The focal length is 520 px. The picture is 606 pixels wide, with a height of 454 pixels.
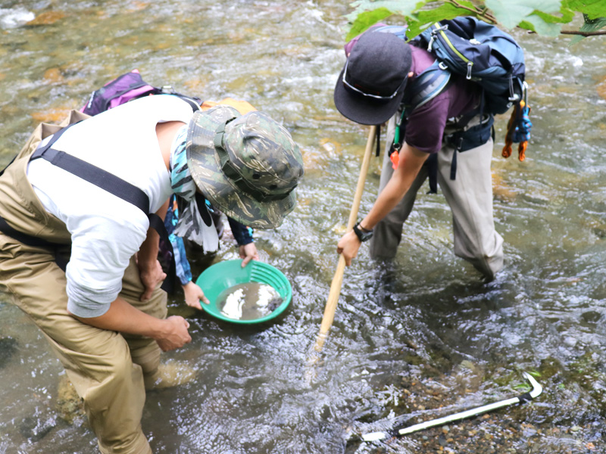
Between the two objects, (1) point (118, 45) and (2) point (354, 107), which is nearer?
(2) point (354, 107)

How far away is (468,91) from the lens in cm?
240

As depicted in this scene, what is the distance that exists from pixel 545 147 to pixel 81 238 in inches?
166

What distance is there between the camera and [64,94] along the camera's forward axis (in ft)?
17.1

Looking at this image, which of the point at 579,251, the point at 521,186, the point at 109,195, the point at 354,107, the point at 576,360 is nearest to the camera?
the point at 109,195

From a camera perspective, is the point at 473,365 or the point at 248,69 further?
the point at 248,69

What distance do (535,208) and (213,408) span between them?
2.77 meters

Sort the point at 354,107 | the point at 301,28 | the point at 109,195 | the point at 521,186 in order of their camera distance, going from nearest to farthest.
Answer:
the point at 109,195 → the point at 354,107 → the point at 521,186 → the point at 301,28

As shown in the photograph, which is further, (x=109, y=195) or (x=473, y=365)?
(x=473, y=365)

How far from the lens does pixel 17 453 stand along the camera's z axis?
230cm

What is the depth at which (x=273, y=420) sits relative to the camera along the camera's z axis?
2510 mm

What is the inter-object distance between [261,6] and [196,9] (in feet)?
3.08

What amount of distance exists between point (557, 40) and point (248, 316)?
5440 mm

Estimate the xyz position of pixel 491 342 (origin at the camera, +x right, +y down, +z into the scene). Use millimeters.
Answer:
(1048, 644, 2894)

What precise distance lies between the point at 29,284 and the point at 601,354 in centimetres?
276

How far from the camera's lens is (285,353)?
285cm

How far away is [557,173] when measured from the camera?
168 inches

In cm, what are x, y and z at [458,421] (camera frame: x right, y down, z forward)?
(73, 92, 245)

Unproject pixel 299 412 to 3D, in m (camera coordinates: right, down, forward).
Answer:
(-0.02, 0.91, 2.55)

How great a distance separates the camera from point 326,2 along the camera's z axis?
7.66 metres

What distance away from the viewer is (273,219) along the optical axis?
169 centimetres

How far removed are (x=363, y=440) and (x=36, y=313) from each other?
1523 mm

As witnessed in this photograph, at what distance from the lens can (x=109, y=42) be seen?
6.31 metres
